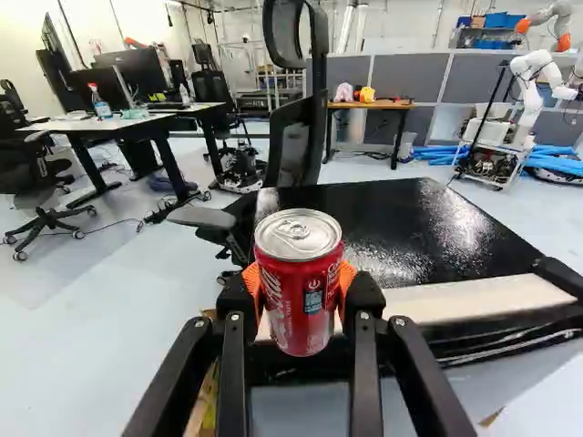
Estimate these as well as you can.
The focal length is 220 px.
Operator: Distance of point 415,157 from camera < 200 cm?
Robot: no
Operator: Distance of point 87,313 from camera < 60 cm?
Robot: no
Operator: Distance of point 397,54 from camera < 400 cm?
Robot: yes
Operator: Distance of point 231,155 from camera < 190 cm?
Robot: no
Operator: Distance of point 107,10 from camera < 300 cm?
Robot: no
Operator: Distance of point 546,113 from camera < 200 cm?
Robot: no
